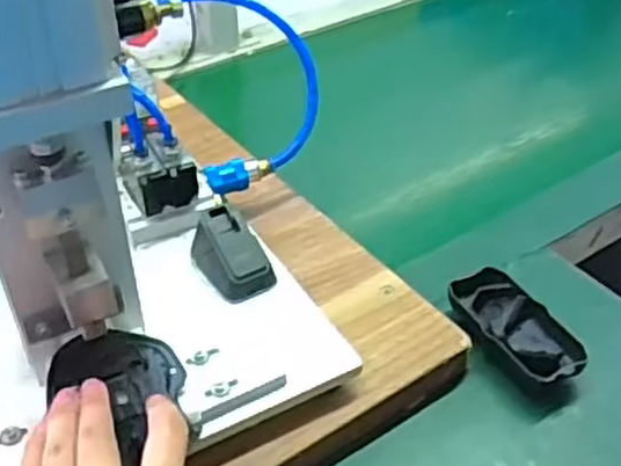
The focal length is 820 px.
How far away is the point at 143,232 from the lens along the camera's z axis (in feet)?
2.035

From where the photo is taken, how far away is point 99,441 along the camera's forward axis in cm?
40.6

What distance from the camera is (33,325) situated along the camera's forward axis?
46.7 cm

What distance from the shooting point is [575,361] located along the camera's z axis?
1.885 ft

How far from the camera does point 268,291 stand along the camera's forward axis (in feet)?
1.903

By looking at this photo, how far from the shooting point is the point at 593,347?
1.974 ft

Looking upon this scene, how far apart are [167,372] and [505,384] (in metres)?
0.250

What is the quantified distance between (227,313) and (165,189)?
11.8cm

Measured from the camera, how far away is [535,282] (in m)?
0.656

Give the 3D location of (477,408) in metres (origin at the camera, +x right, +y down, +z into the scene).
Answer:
(0.115, 0.121, 0.564)

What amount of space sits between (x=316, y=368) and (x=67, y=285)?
174 millimetres

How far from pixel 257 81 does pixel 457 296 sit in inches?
19.73

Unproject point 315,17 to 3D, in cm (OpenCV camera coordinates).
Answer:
(0.7, -27.6, 105.2)

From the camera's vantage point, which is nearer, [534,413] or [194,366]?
[194,366]

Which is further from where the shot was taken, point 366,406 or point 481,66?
point 481,66

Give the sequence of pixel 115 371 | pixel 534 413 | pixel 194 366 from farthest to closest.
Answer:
pixel 534 413, pixel 194 366, pixel 115 371

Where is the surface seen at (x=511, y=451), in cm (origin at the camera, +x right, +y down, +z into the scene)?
(13.4, 14.5, 54.4)

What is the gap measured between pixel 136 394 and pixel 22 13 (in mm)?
225

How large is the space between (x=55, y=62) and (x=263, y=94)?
70.6 cm

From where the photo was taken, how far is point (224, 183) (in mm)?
659

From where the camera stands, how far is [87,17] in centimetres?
32.7

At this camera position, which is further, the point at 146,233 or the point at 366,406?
the point at 146,233

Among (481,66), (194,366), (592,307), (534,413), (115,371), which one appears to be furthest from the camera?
(481,66)
